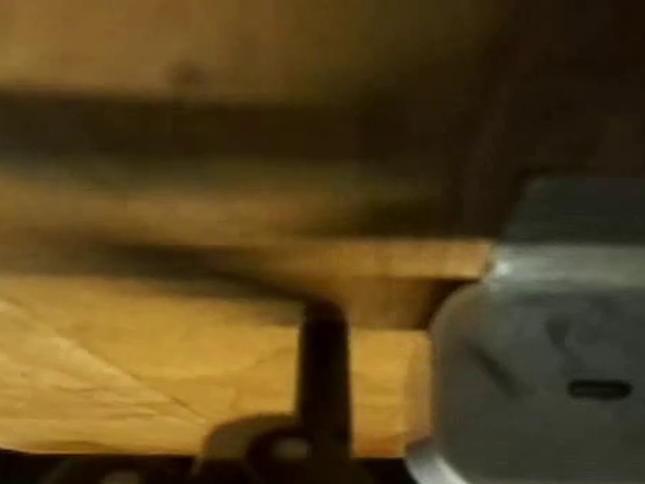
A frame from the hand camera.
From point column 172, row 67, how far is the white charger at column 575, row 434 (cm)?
7
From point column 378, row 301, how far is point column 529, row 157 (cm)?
6
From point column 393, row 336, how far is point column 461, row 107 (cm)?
10
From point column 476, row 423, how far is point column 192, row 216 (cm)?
4
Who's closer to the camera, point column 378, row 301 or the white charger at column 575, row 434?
white charger at column 575, row 434
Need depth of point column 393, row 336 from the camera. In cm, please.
18
